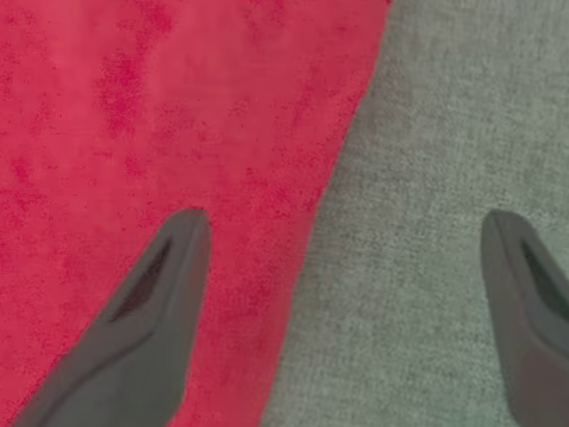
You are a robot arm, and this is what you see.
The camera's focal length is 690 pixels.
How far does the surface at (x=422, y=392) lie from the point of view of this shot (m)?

approximately 0.14 metres

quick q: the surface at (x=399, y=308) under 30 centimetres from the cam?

yes

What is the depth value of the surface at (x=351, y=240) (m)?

approximately 0.14 metres

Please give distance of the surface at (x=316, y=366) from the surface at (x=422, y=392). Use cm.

approximately 2 centimetres

